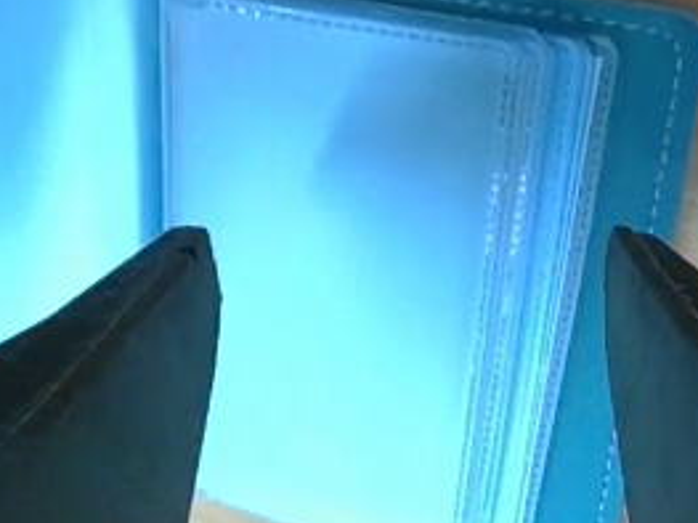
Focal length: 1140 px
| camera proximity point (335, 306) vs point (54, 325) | Point (54, 325). |
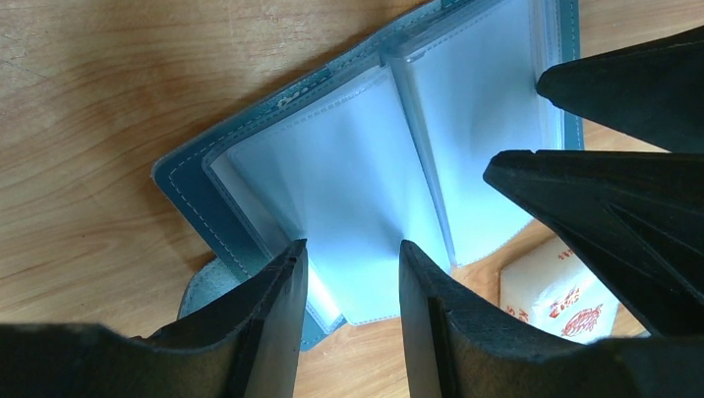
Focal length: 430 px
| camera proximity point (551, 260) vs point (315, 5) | Point (315, 5). |
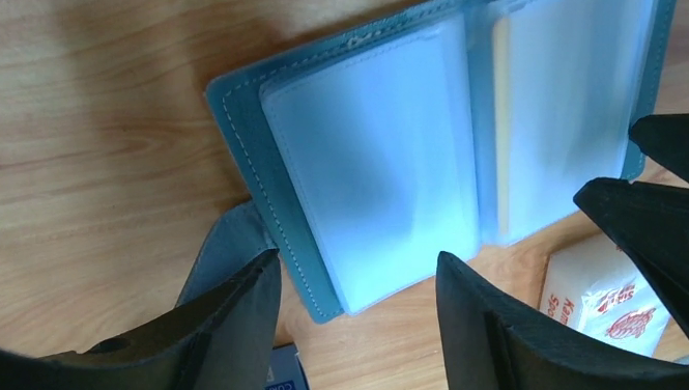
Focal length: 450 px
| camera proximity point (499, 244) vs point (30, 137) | Point (30, 137). |
